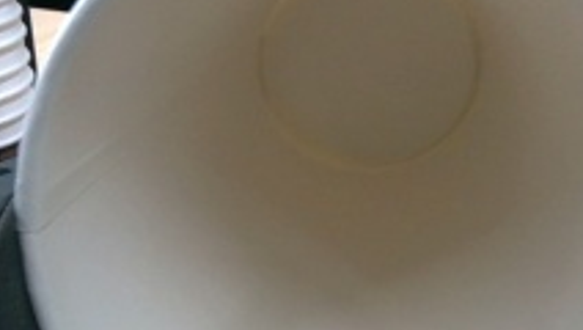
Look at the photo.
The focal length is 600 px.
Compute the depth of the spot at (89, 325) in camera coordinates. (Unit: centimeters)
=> It's roughly 7.4 centimeters from the lens.
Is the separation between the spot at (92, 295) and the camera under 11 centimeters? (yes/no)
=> Yes.
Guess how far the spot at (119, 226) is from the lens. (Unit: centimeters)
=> Looks like 8.0 centimeters.
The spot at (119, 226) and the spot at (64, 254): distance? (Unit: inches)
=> I'd say 0.4 inches.
